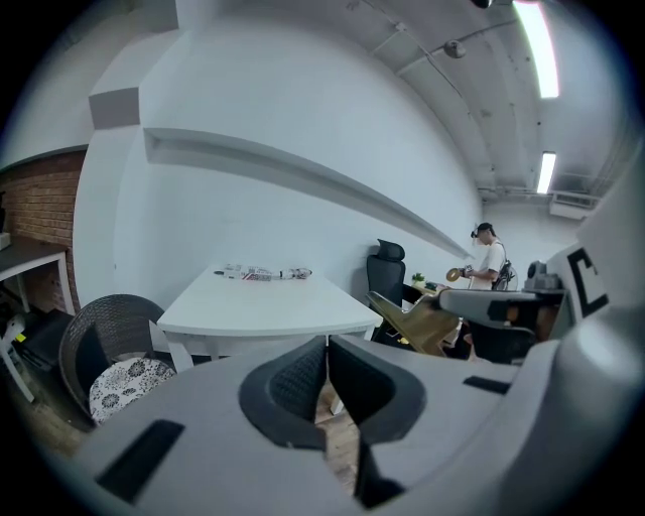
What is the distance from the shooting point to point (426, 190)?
1.373 meters

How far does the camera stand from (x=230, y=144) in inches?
25.77

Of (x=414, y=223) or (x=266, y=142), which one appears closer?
(x=266, y=142)

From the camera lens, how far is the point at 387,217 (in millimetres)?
1356

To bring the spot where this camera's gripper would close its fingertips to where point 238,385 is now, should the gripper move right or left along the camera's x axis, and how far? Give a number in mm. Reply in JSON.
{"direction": "left", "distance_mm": 43}

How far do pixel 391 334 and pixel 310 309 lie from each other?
2.768 ft

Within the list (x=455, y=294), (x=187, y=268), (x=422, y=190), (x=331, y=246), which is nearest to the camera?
(x=455, y=294)

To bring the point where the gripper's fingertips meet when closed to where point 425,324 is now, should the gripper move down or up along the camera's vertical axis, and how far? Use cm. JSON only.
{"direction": "down", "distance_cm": 3.0}

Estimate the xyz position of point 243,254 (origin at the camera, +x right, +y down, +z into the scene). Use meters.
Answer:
(-0.496, -0.024, 0.881)

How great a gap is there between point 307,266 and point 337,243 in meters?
0.289

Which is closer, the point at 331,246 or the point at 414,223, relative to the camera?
the point at 331,246

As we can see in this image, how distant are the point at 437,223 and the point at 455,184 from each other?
0.897 m

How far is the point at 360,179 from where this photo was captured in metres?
0.966

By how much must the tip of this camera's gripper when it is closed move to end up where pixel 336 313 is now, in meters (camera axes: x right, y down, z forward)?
(0.043, 0.171, 0.482)

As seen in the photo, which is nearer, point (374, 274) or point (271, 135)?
point (271, 135)

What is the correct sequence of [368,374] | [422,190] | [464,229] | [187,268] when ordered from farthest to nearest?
[464,229] → [422,190] → [187,268] → [368,374]

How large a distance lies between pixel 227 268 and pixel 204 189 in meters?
0.482

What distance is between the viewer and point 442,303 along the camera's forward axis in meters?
0.148

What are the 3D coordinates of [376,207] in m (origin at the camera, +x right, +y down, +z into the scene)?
(0.470, -0.456, 1.271)

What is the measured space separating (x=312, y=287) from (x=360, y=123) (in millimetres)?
1204

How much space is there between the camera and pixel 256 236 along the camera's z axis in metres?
0.896

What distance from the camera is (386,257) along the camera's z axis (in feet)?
4.039

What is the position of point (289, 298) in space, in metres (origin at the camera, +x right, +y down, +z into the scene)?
(-0.149, 0.180, 0.653)

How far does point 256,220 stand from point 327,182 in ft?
1.830

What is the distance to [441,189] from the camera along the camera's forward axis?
5.034ft

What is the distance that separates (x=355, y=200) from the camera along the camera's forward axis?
3.810 feet

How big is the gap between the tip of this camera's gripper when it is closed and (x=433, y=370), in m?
0.073
